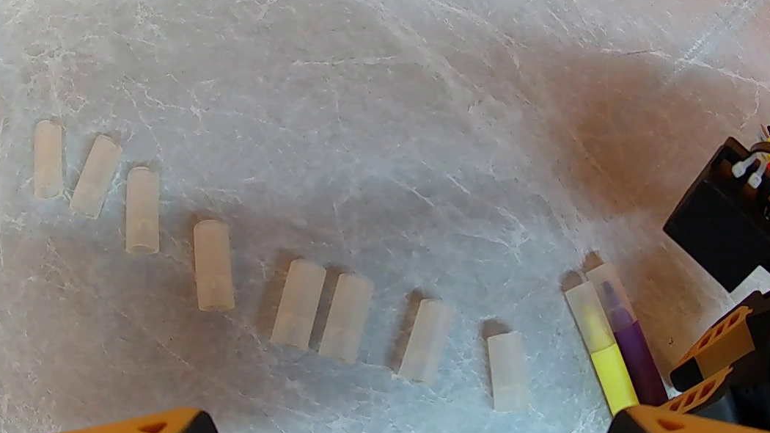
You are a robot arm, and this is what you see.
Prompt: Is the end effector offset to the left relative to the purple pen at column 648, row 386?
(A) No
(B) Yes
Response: (B) Yes

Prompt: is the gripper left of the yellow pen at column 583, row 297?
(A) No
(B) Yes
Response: (B) Yes

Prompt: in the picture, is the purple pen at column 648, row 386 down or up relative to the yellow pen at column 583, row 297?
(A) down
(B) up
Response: (A) down

